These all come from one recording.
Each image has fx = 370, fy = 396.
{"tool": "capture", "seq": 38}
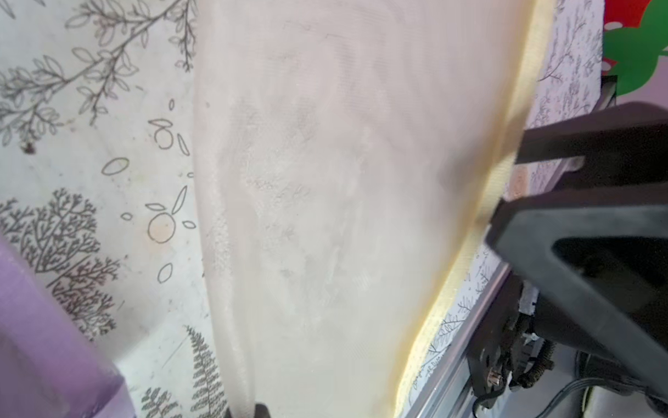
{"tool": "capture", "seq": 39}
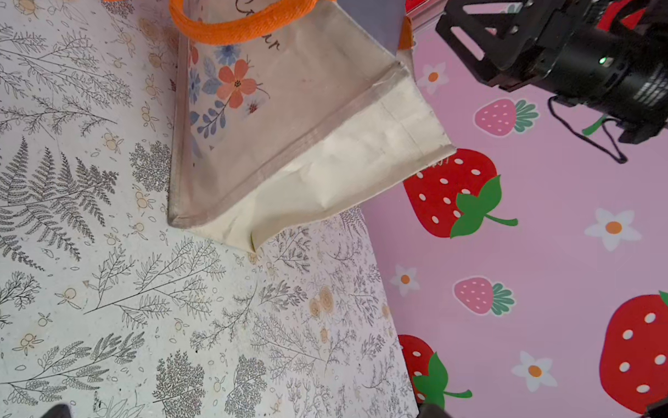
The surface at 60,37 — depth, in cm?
Around 30.0 centimetres.

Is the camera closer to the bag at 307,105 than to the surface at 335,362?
Yep.

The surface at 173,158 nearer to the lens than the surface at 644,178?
Yep.

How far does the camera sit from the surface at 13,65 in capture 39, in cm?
Around 25.6 centimetres.

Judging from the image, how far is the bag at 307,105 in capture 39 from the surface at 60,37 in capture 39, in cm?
Around 24.4 centimetres.

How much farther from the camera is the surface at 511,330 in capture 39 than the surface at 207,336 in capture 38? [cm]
62.2 centimetres.

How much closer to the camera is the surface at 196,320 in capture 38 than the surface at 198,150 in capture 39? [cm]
23.6 centimetres.

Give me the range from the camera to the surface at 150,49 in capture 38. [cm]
Around 9.5 centimetres.

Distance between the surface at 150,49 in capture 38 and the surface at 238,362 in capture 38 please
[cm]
Around 10.5 centimetres.

